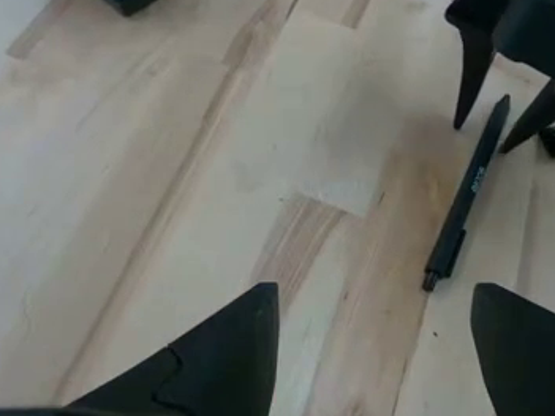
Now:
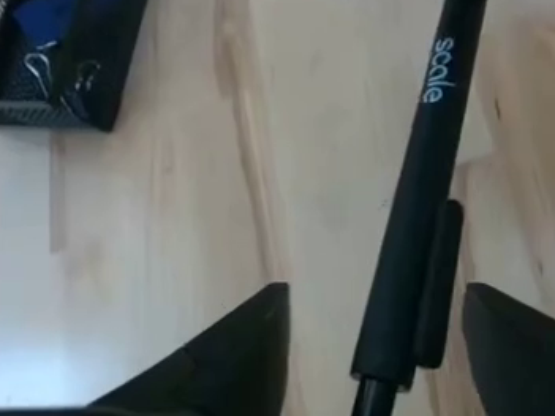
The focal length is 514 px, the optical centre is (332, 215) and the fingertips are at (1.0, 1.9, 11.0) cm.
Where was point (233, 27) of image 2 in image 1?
[263, 29]
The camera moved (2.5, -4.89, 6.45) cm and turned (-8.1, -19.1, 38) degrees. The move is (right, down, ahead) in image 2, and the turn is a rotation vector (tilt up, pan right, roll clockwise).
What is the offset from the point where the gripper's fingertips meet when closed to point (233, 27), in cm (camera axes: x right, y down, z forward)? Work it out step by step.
In image 1: (263, 29)
Lens distortion: small
With the camera's turn undone = (263, 29) rotated by (8.1, 19.1, -38) degrees = (297, -16)
Disparity in x = 297 - 233 = 64 px
Pixels from centre = 297 - 332 = -35 px
Depth = (focal length · move right - pixels from centre · move ahead) / disparity = (514 · 2.5 - (-35) · 6.45) / 64 = (1285 - (-225.75)) / 64 = 1510.75 / 64 = 23.6 cm
Right of the camera = (x - centre x) · depth / focal length = (233 - 332) · 23.6 / 514 = -4.5 cm
Down from the camera = (y - centre y) · depth / focal length = (27 - 215) · 23.6 / 514 = -8.6 cm
From the fingertips = (right, down, depth) - fingertips = (-4.5, -8.6, 23.6) - (1.0, 1.9, 11.0) = (-5.5, -10.5, 12.6) cm
Between the fingers? no
